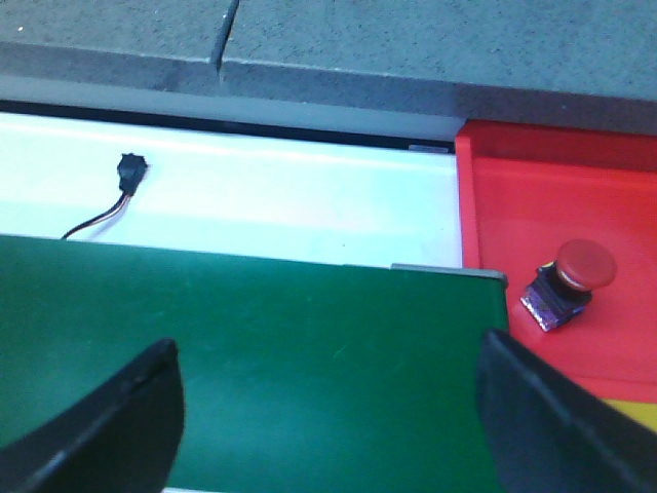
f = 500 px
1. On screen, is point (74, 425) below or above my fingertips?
below
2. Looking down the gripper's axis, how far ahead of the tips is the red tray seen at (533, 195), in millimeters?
334mm
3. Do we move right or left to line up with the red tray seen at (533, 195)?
right
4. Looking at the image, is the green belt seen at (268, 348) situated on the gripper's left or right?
left
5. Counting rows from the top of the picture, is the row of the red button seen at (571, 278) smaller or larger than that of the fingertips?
smaller
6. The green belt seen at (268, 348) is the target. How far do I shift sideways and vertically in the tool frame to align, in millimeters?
left by 36mm and down by 99mm
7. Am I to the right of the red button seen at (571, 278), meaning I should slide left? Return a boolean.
false
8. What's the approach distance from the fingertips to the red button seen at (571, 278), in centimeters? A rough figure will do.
20cm
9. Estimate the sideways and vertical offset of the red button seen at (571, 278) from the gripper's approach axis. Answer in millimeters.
right by 157mm and down by 70mm
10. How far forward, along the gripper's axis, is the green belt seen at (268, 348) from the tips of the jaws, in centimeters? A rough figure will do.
16cm
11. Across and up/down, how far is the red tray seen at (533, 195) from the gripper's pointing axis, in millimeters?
right by 185mm and down by 54mm
